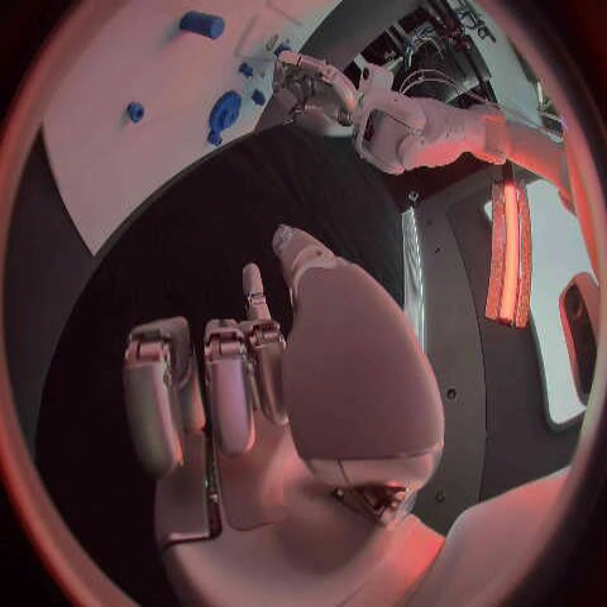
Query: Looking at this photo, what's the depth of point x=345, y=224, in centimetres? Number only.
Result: 138.3
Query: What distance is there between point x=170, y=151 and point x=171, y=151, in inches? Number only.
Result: 0.1
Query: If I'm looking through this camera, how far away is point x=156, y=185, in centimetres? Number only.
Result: 19.2
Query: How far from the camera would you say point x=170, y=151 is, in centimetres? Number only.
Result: 17.2
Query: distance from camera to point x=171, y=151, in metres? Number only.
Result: 0.174
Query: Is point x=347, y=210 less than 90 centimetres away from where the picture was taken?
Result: No.
